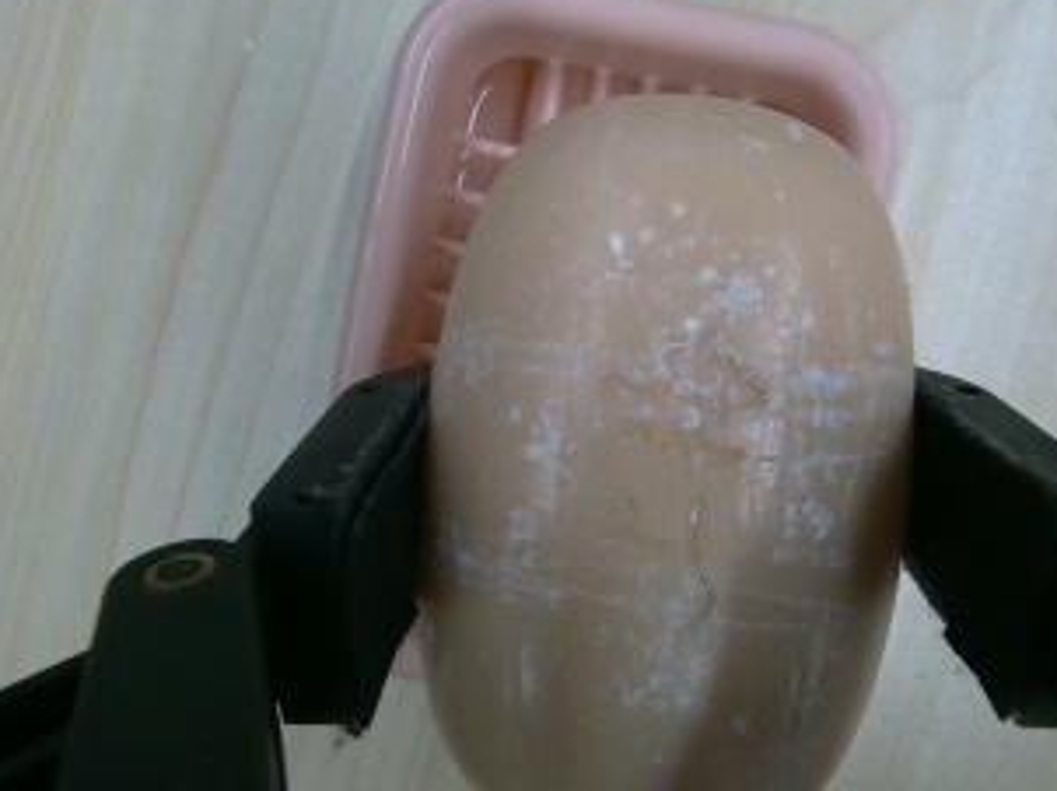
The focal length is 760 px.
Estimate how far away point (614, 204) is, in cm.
7.8
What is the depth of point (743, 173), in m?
0.079
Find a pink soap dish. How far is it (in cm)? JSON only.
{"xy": [526, 47], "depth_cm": 13.1}
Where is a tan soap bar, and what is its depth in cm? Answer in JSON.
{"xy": [670, 453], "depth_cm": 7.5}
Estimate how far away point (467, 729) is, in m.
0.081
